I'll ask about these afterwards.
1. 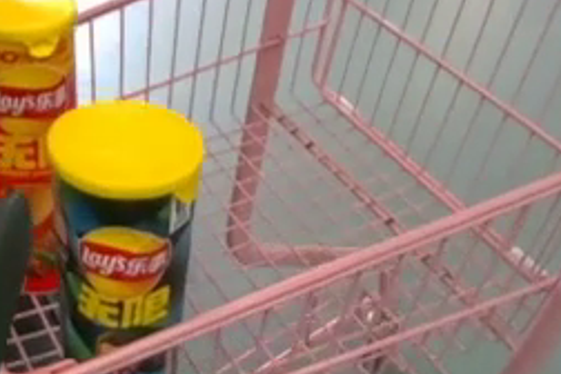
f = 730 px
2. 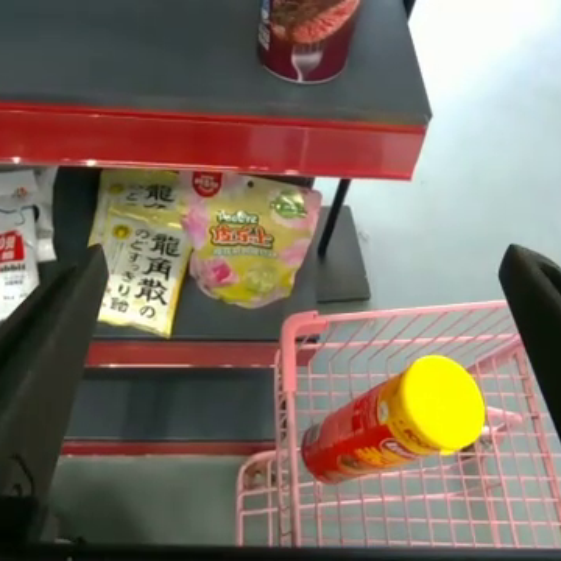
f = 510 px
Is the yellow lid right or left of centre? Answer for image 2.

right

